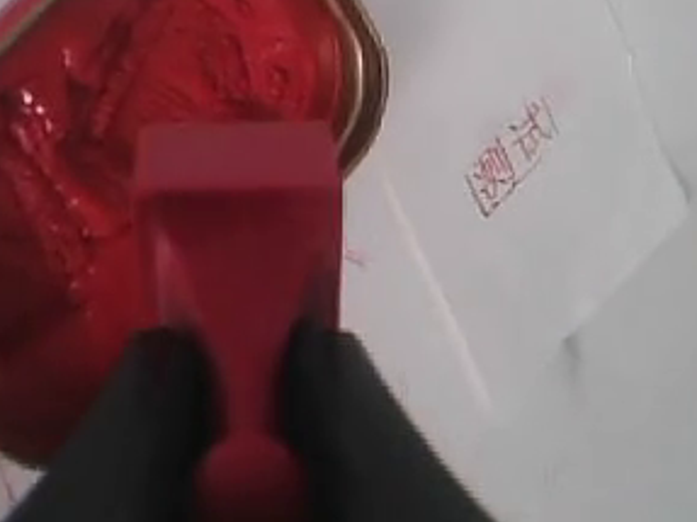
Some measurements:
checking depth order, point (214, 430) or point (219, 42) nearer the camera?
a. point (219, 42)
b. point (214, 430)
b.
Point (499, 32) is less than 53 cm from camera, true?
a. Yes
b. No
a.
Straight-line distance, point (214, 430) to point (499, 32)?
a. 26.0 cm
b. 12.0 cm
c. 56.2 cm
a.
